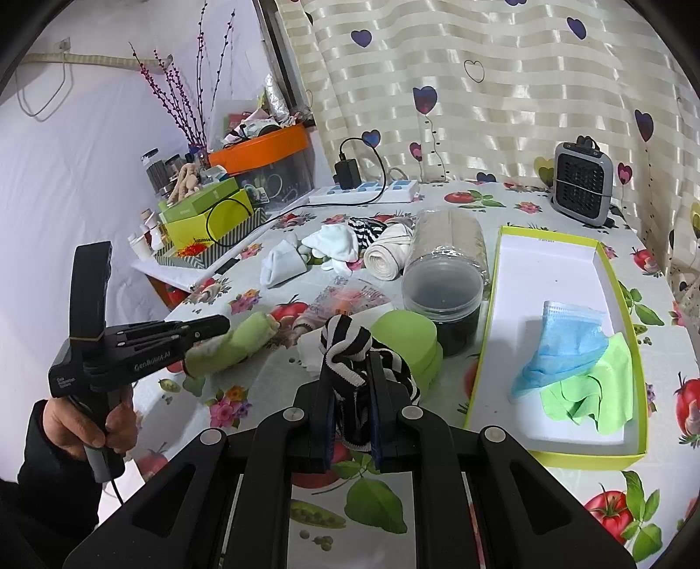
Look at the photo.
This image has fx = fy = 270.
Comparing how far the point at (x=191, y=261) and the point at (x=152, y=392) are from the camera, the nearer is the point at (x=152, y=392).
Of the point at (x=431, y=299) and the point at (x=547, y=130), the one farther from the camera is the point at (x=547, y=130).
The segment joining the point at (x=152, y=392) and the point at (x=547, y=130) has a length of 824 mm.
